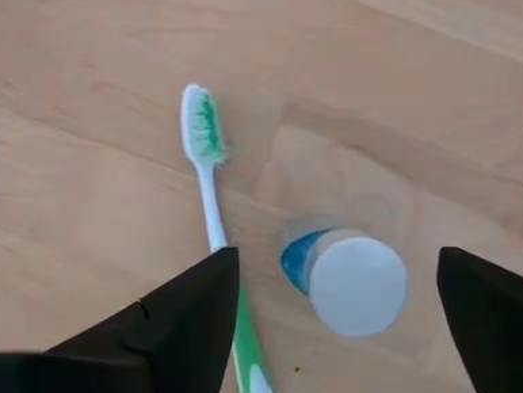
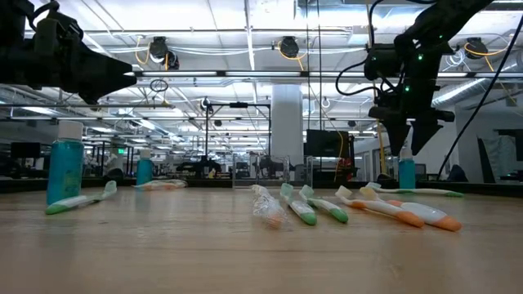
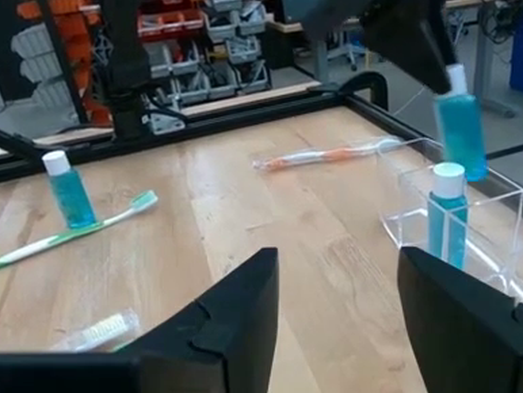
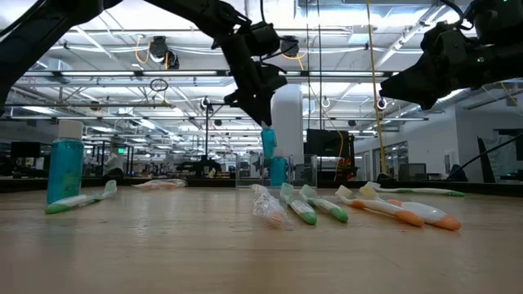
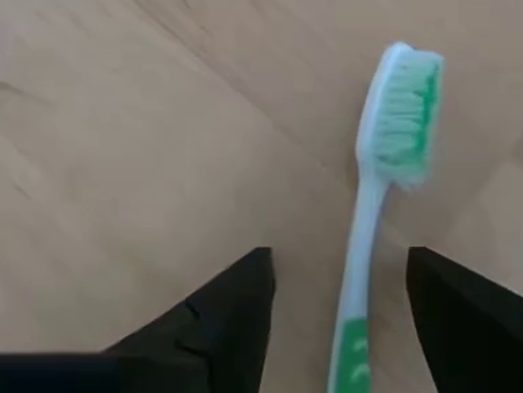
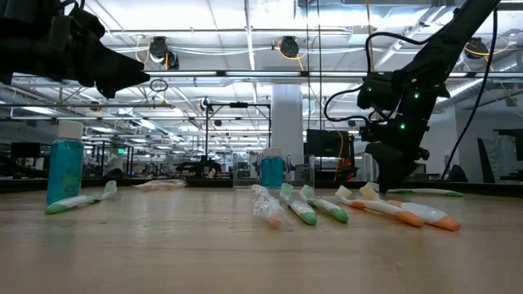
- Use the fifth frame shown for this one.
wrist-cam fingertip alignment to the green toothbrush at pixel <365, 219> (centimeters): right by 0.7 / up by 1.1
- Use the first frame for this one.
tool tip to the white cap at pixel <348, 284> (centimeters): 0.6
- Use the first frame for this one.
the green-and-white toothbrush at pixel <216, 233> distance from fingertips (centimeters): 8.6
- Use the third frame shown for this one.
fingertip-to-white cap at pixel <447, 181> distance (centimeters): 24.3
